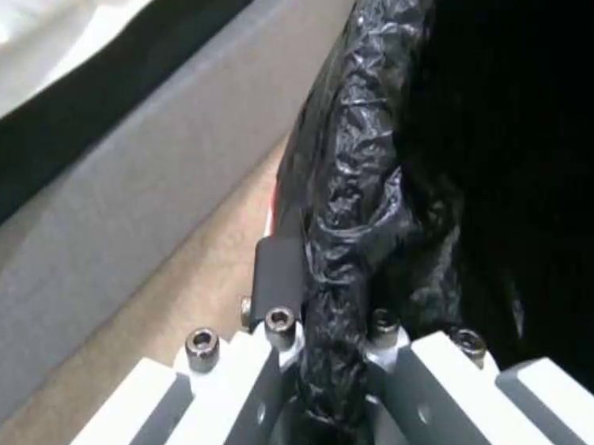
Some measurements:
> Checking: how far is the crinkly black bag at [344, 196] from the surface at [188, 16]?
Approx. 42.0 cm.
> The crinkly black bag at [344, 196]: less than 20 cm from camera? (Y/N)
Y.
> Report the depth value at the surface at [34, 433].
Approx. 41.1 cm.
